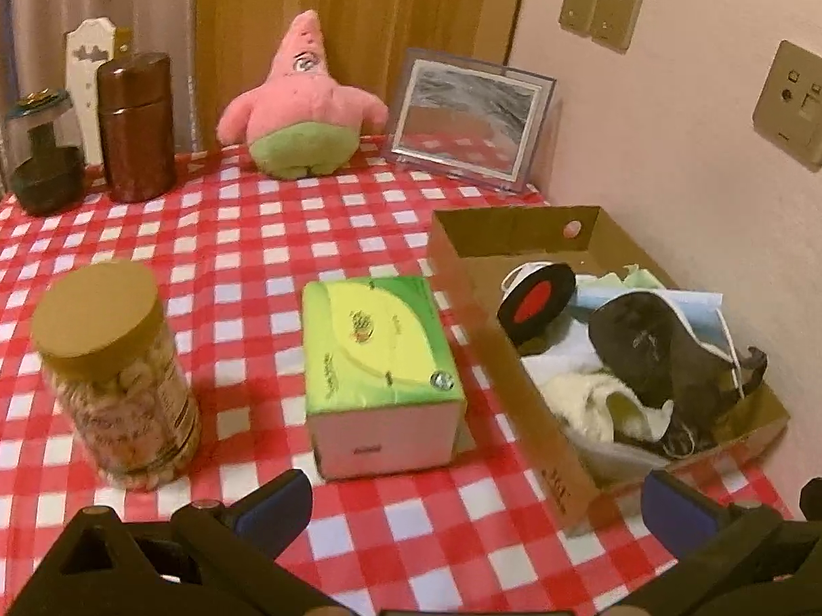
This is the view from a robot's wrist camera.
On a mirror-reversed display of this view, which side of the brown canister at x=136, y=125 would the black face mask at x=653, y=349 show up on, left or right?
left
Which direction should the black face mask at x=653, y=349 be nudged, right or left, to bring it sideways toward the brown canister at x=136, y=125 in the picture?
left
